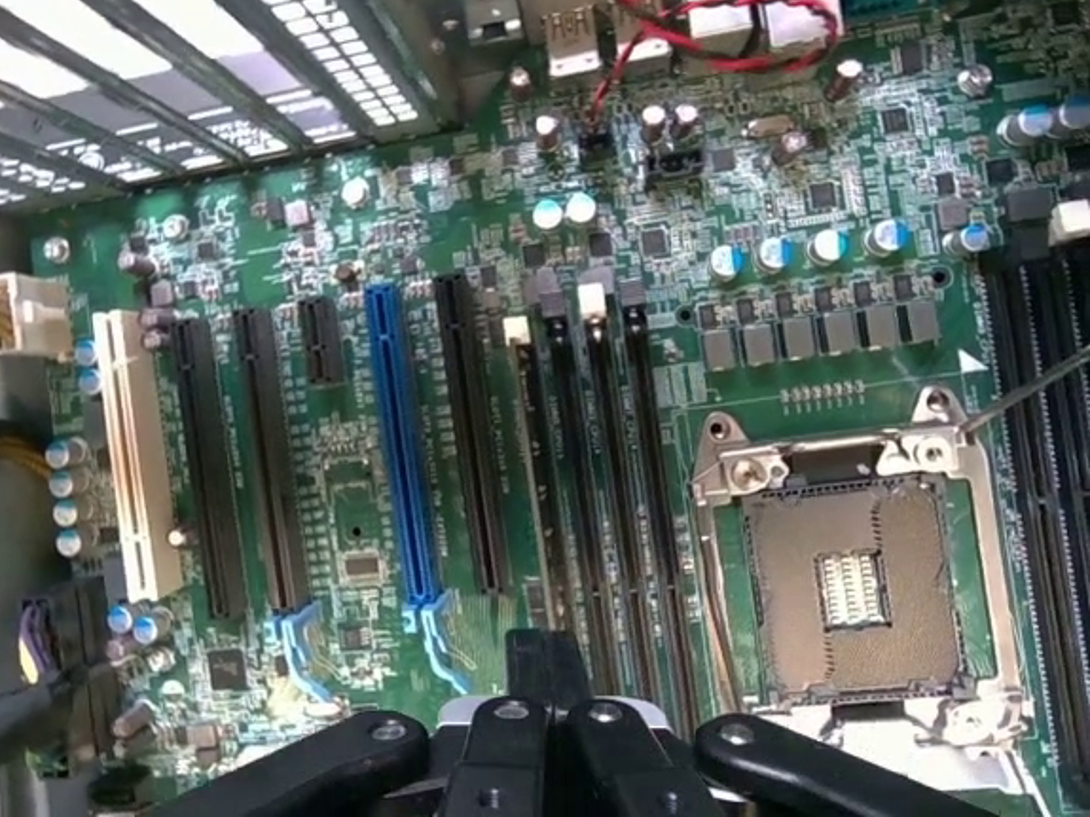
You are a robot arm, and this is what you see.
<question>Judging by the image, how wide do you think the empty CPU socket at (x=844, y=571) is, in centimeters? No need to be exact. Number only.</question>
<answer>5</answer>
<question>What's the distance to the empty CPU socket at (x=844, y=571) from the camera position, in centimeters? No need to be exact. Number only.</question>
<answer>20</answer>
